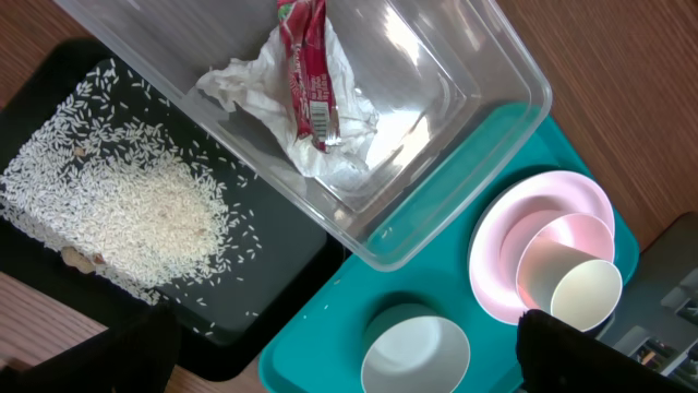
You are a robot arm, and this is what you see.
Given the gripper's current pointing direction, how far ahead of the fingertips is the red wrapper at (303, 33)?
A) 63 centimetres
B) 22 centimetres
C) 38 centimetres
B)
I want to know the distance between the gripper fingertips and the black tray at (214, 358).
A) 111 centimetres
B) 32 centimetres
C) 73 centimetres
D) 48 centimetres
B)
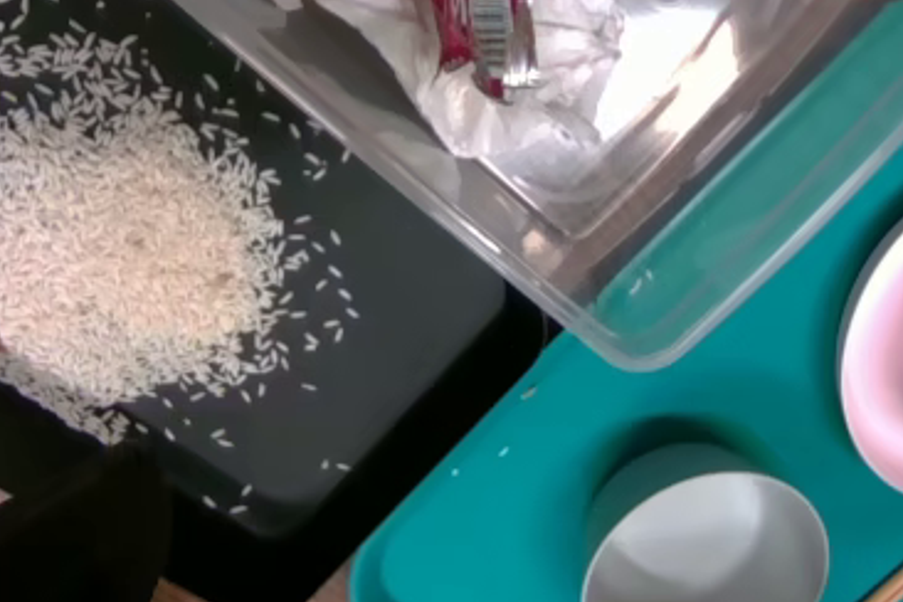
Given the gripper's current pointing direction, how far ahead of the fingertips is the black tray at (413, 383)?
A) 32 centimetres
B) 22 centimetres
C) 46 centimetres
B)
